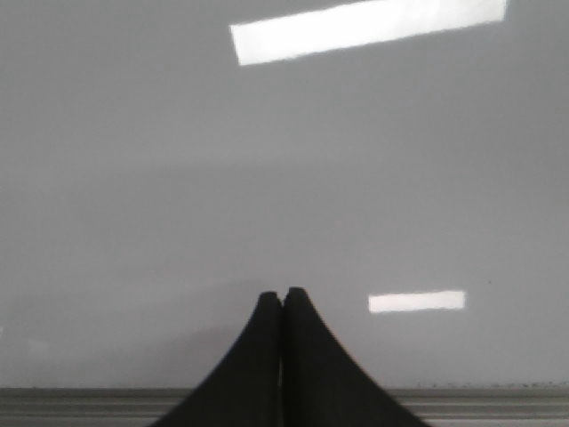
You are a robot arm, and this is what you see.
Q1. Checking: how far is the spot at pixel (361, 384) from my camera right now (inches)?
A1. 2.9 in

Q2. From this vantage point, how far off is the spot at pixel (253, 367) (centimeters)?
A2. 7.8 cm

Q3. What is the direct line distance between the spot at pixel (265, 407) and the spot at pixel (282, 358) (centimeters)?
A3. 3.3 cm

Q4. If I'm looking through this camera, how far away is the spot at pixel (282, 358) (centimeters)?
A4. 9.8 cm

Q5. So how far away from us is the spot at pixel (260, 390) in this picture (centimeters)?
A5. 7.0 cm

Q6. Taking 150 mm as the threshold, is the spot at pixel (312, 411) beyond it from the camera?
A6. no

